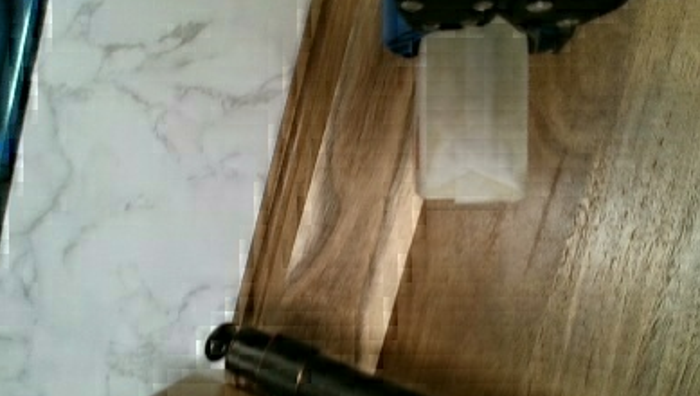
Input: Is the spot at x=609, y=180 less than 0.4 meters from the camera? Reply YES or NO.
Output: YES
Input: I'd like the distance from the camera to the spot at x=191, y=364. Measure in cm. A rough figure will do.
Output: ~36 centimeters
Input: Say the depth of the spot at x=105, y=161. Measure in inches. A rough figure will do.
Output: ~15 inches
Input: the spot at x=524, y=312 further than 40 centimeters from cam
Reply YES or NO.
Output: NO
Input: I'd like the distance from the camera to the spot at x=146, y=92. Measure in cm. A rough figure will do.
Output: ~36 centimeters
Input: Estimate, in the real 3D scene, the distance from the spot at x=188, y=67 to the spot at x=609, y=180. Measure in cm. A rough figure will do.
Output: ~25 centimeters
